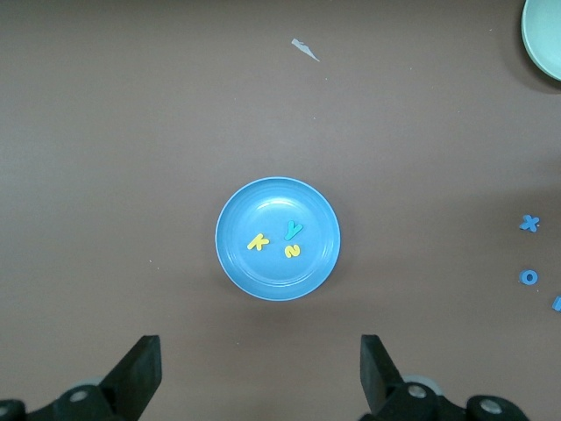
Q1. What's the spatial distance between the surface at (x=315, y=394) and the surface at (x=365, y=196), in inches? Roughly is fine.
A1. 14 inches

Q2. How far off is the surface at (x=529, y=57) from the surface at (x=169, y=231), in inches? Roughly is fine.
A2. 25 inches

Q3. What distance separates the surface at (x=529, y=57) from the camera, in inches? Roughly is fine.
A3. 21 inches

Q4. How far is the surface at (x=315, y=394) from where the picture was taken, in inches? Roughly is fine.
A4. 23 inches

Q5. The surface at (x=169, y=231) — depth, in inches? Roughly is fine.
A5. 22 inches

Q6. From the camera's point of view, is the surface at (x=287, y=138) more than 9 inches away? Return a boolean.
A6. true

